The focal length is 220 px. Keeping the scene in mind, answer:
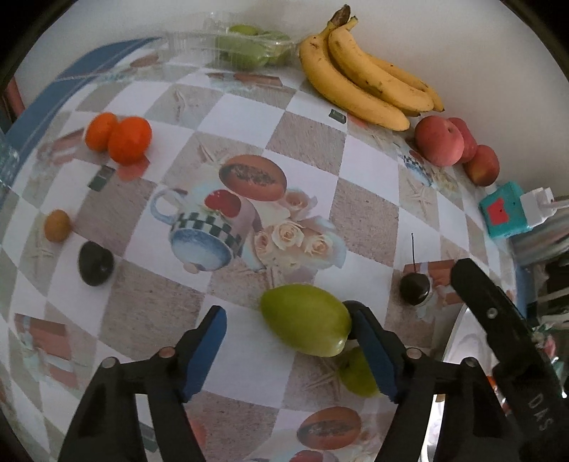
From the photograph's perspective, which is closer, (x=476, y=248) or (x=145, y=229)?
(x=145, y=229)

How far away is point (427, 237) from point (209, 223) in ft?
0.653

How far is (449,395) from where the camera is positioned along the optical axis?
0.177 ft

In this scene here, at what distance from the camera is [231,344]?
12.3 centimetres

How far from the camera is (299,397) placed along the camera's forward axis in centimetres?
12.2

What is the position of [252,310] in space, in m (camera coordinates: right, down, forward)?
(-0.022, 0.038, 0.133)

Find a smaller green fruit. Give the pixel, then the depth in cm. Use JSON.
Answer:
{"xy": [357, 372], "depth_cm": 11.1}

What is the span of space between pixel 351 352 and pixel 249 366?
0.212 feet

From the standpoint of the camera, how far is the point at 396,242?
175 mm

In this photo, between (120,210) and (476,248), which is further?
(476,248)

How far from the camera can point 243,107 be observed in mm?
176

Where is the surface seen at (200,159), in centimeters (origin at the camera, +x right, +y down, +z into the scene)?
(-6.9, -7.2, 15.2)

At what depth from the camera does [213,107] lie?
16.8 cm

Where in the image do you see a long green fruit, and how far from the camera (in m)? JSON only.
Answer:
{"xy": [305, 323], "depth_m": 0.105}

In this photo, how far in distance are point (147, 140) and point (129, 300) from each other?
4.67 inches

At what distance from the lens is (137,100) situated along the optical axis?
14.9cm

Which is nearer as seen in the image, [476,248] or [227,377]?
[227,377]

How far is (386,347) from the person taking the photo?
0.247ft

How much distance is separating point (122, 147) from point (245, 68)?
0.616 ft

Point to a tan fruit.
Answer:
[57,225]
